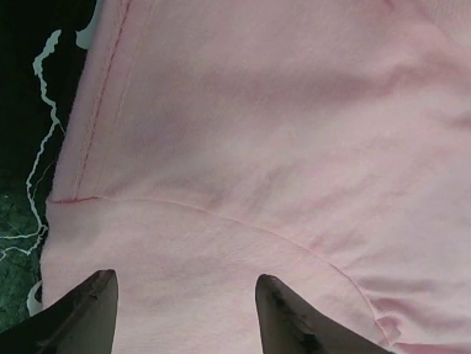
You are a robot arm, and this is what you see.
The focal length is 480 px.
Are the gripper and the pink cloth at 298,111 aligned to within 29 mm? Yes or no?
no
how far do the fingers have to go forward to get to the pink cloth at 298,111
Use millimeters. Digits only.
53
